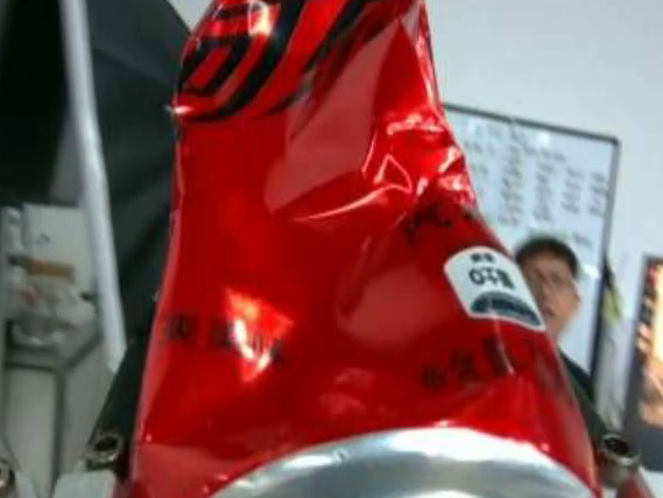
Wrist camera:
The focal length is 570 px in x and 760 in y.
The z-distance from the camera to point 39,148 is 1.08 m.
In the comparison between point 620,259 and point 43,299, the closer to the camera is point 43,299.
Between point 63,170 and point 596,367, the more distant from the lens is point 596,367.
In camera coordinates, point 35,161 has a depth of 1.07 m.
